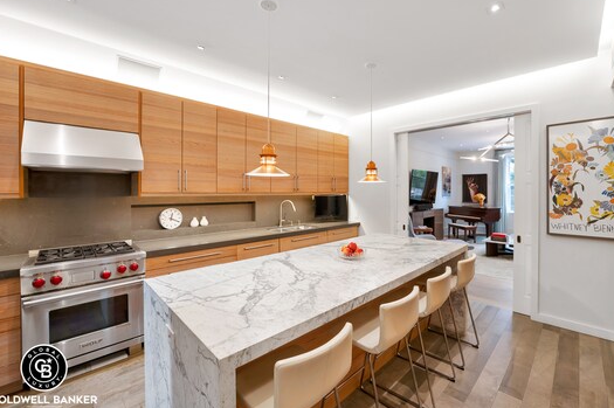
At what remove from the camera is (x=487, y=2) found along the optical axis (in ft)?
5.72

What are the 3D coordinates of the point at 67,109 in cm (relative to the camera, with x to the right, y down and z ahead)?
(-194, -78, 236)

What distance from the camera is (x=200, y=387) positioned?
3.49 ft

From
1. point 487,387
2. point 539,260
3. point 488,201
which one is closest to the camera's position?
point 487,387

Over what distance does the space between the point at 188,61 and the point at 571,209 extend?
4212mm

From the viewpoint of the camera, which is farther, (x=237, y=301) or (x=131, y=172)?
(x=131, y=172)

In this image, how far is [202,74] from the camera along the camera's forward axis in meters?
3.20

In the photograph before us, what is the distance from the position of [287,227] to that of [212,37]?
2538 mm

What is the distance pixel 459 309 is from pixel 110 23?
157 inches

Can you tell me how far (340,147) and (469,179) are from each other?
19.4ft

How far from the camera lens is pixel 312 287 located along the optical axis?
1563 mm

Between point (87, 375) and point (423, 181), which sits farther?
point (423, 181)

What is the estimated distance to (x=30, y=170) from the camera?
2.49m

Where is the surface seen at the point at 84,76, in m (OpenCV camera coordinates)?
(-1.85, -1.08, 2.41)

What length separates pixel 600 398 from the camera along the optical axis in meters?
1.76

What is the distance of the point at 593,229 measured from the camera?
244cm

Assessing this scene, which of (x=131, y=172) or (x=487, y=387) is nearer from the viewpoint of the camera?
(x=487, y=387)

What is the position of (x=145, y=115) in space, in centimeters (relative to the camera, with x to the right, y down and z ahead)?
(-154, -87, 274)

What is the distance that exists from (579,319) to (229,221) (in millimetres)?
4023

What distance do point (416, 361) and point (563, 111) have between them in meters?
2.87

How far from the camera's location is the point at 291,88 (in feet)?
11.6

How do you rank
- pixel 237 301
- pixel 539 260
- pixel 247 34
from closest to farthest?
pixel 237 301 → pixel 247 34 → pixel 539 260

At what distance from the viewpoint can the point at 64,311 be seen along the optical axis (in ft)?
7.33
